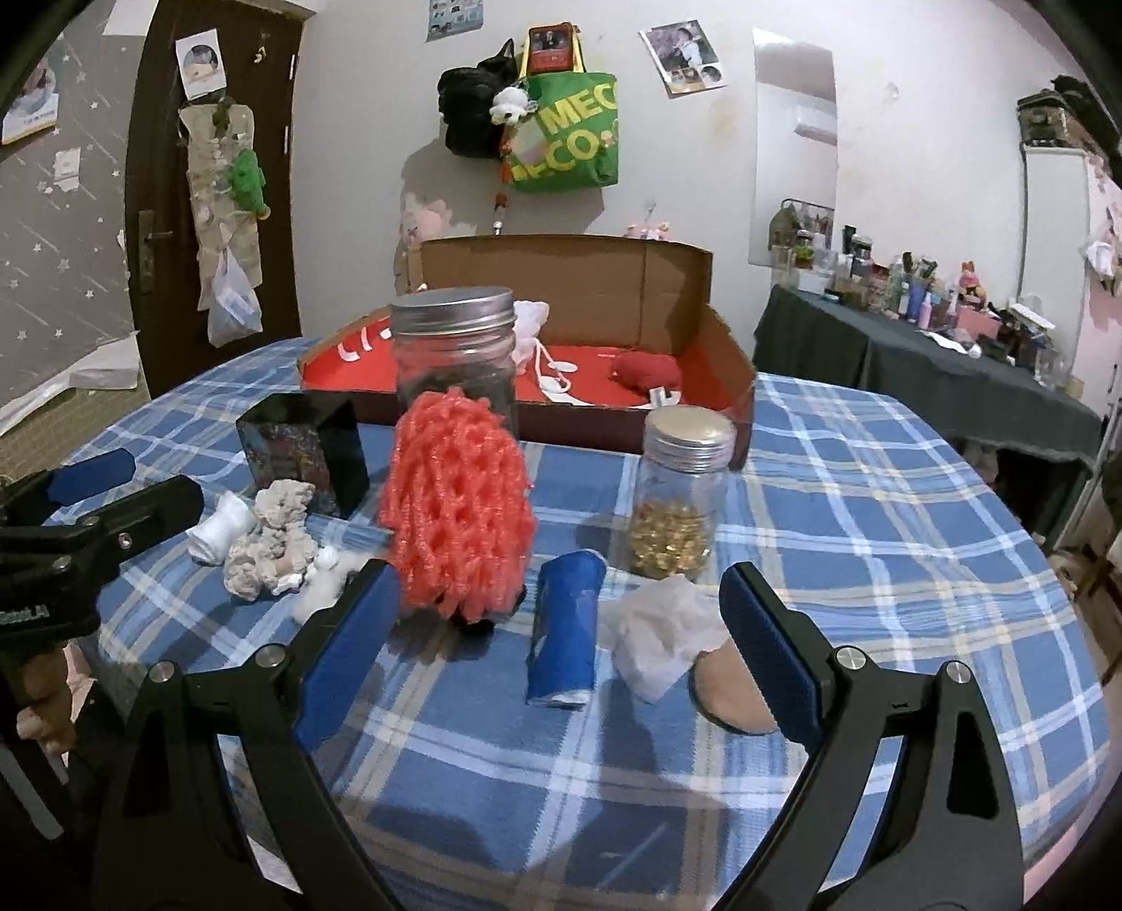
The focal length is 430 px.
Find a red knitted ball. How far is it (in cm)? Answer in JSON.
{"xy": [457, 514], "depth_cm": 13.8}
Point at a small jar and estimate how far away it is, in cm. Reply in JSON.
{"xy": [687, 441], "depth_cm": 16.9}
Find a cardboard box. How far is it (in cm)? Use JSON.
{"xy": [613, 292], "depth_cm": 49.1}
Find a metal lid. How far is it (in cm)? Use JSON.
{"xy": [446, 311], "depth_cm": 16.0}
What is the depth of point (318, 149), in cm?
122.1
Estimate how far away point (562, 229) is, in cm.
128.0
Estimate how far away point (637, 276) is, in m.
0.477
